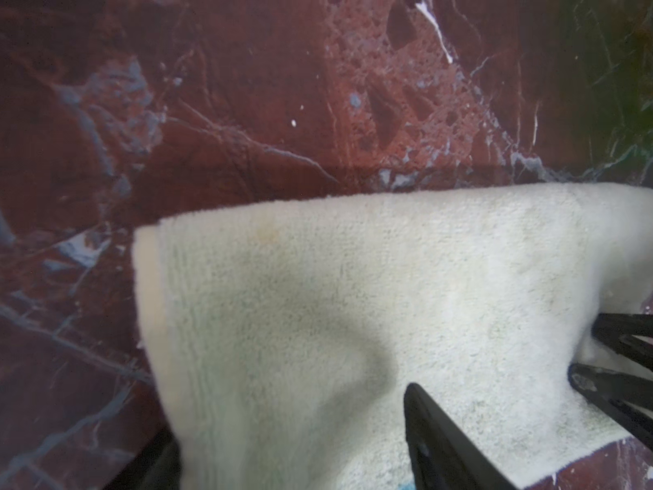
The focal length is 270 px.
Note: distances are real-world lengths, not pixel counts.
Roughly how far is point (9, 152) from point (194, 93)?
53 mm

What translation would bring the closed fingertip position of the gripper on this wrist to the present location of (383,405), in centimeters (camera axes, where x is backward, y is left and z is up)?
(-0.9, -2.7, -0.5)

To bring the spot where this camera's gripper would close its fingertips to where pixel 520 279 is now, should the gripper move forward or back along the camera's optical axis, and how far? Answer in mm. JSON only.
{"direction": "forward", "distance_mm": 32}

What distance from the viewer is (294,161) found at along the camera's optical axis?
0.334ft

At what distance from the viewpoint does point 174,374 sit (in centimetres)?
7.2

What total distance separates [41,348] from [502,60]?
211mm

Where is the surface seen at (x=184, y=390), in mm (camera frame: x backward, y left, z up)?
(-72, 39, -37)

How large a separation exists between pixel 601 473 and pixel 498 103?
0.770 feet

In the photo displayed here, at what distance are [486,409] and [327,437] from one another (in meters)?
0.074

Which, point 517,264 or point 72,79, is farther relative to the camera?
point 517,264

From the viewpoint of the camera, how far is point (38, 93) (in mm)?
72

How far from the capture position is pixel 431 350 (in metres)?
0.111

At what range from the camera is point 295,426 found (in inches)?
3.47

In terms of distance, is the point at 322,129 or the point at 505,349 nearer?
the point at 322,129

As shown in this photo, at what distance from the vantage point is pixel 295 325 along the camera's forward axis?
8.7cm

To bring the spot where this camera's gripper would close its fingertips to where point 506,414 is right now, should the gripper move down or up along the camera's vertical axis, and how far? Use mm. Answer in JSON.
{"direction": "down", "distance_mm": 20}

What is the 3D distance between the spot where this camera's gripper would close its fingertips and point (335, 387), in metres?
0.011

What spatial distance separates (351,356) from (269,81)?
0.312ft

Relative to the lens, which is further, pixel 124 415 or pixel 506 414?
pixel 506 414

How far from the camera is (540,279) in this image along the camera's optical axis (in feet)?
0.428

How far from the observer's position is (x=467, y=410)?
0.119 meters

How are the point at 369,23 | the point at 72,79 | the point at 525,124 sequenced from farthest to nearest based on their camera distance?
1. the point at 525,124
2. the point at 369,23
3. the point at 72,79

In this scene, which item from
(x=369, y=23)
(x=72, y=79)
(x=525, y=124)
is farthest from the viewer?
(x=525, y=124)

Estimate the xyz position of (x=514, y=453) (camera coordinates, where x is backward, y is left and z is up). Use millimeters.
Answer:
(-128, -83, -86)

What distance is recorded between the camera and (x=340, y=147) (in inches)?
4.27

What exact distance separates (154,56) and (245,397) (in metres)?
0.102

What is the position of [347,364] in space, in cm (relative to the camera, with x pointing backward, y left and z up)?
(-9.6, -0.7, -3.9)
